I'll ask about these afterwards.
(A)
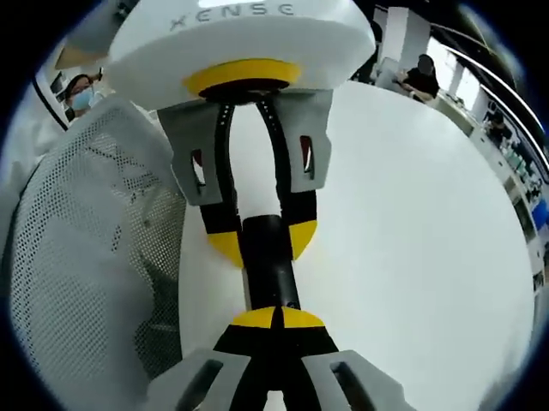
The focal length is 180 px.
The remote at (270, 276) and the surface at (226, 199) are seven centimetres apart.
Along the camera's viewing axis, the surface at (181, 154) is nine centimetres out.
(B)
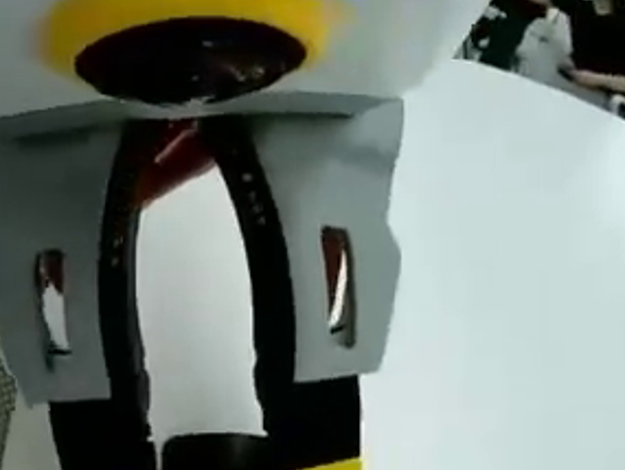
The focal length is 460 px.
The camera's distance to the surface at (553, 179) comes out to forty centimetres.
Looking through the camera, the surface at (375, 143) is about ten centimetres away.
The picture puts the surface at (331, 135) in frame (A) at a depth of twenty-seven centimetres.
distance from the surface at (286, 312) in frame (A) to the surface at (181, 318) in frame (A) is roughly ten centimetres
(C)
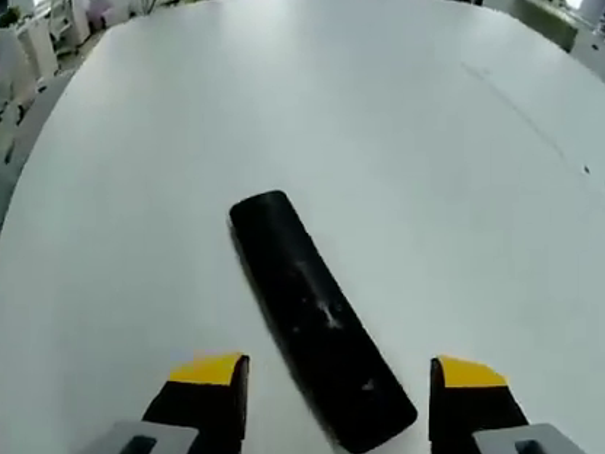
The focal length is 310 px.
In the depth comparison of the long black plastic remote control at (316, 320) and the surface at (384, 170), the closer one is the long black plastic remote control at (316, 320).
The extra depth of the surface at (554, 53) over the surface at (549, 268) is thirty-two centimetres.
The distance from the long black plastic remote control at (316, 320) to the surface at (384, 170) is fourteen centimetres.
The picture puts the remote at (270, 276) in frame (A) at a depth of fifteen centimetres.
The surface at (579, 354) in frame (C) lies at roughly thirteen centimetres from the camera.
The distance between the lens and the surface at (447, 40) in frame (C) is forty-one centimetres.
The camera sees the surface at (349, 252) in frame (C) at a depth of nineteen centimetres.
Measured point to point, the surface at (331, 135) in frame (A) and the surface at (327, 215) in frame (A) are sixteen centimetres apart.
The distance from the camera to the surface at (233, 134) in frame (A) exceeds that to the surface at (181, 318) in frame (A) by fourteen centimetres.
